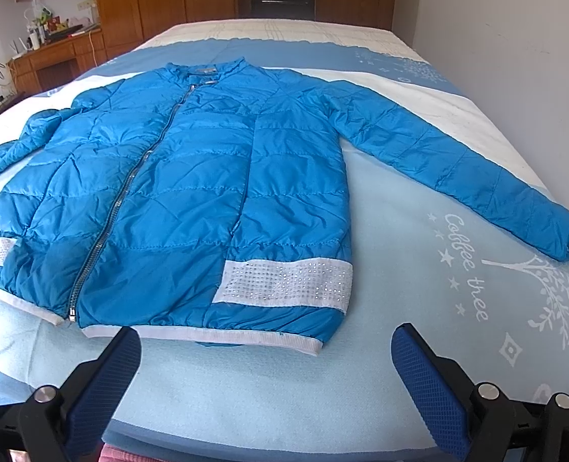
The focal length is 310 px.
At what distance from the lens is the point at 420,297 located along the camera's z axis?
22.0 cm

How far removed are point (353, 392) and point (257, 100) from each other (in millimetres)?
396

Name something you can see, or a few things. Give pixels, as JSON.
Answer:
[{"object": "white wall", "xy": [545, 20]}]

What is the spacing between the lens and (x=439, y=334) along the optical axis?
0.20 metres

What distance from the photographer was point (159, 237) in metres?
0.24

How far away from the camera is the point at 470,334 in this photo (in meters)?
0.20

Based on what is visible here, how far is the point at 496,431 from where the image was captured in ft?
0.15

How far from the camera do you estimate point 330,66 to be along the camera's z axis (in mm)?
614

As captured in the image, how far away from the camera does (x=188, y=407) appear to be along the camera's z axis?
0.560ft

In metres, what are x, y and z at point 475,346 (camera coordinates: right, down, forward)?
(0.145, 0.084, 0.190)

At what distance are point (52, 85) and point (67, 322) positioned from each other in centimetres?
295.1

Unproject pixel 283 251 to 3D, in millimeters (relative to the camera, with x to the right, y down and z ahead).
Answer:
(-1, 15, 226)

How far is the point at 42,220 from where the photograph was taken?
0.832 feet

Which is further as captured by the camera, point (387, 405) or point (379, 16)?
point (379, 16)

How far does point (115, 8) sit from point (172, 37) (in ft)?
4.95

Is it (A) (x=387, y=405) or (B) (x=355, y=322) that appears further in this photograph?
(B) (x=355, y=322)

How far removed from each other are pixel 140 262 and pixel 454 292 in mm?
250

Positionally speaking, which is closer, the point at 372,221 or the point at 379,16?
the point at 372,221
